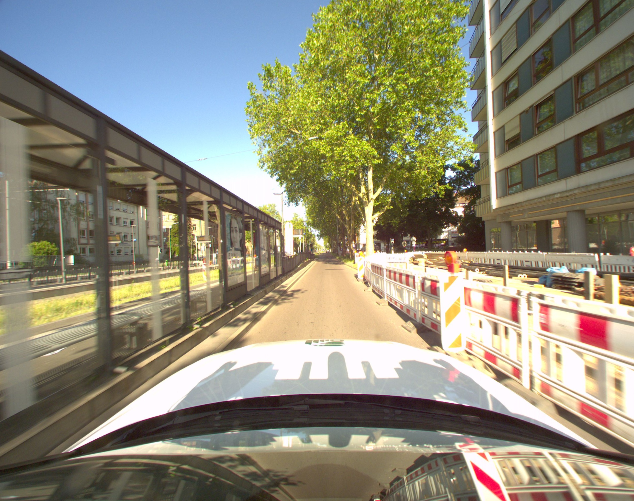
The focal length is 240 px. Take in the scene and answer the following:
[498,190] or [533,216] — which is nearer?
[533,216]

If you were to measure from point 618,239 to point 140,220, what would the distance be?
73857 mm

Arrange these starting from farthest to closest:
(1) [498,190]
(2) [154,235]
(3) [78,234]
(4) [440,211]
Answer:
(3) [78,234] > (4) [440,211] > (1) [498,190] > (2) [154,235]

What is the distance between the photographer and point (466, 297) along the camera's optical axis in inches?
136

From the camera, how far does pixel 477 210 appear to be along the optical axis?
66.9ft

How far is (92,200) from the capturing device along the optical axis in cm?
240

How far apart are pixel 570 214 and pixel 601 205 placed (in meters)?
1.04

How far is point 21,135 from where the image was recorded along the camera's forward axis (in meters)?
1.78

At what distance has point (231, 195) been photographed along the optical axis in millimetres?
5785

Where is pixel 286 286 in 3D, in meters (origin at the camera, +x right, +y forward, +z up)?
(-1.44, 9.84, -1.51)

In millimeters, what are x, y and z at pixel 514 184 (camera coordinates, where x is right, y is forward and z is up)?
(12063, 14865, 3998)

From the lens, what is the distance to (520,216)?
14.5m

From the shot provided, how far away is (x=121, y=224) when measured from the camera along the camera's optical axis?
2071 inches

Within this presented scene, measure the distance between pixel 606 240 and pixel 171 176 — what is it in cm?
1934

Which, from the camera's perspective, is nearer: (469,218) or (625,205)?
(625,205)

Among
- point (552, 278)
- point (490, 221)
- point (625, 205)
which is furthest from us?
point (490, 221)

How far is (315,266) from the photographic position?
76.3 feet

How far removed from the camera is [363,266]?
12368mm

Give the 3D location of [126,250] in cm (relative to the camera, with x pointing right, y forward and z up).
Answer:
(-4428, 5380, -30)

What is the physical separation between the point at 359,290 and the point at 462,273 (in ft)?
28.5

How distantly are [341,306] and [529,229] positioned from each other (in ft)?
59.9

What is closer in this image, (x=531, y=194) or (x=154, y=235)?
(x=154, y=235)

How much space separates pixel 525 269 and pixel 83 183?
16.2 meters
